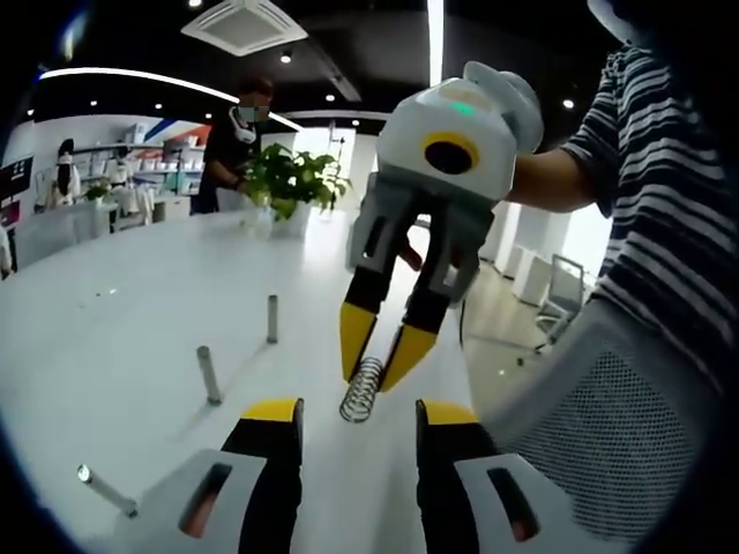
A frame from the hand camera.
[request] Looking at this photo, is the point at <491, 425> farther from the camera than the point at <505, 328>? (Y/N)
[reply] N.
[request] Looking at this photo, what's the depth of the point at <163, 353>? Roughly is fine.
[reply] 193 mm.
[request] Determine whether the point at <420, 352> is positioned farther from the camera than the point at <329, 446>. (Y/N)
[reply] N.
